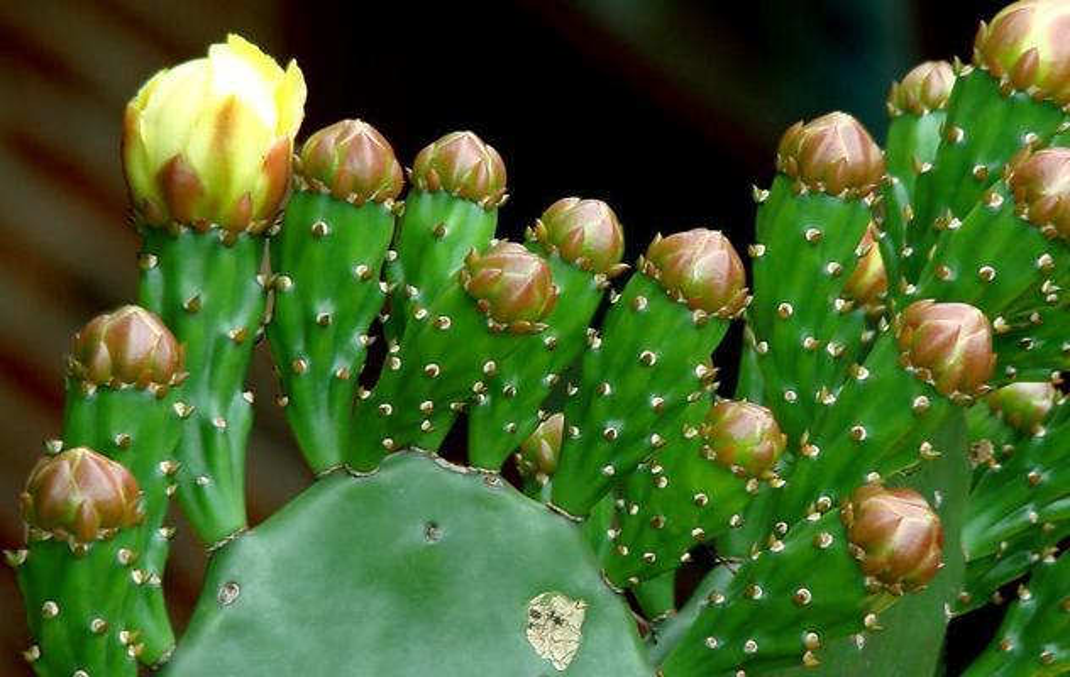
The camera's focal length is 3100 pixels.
Prompt: gripper aperture needed for the yellow cactus flower? No need to be exact.
Response: around 3 centimetres

Prompt: What's the span of the green cactus segment near (x=214, y=361) along its longest direction? No need to be exact.
Response: around 5 centimetres

Prompt: Would a 0.8 centimetres slot accommodate the pink-tipped bud near (x=80, y=496) widthwise? (Y/N)
Response: N

Prompt: So how far away from us is the pink-tipped bud near (x=80, y=496) in this picture? No need to be exact.
Response: around 51 centimetres

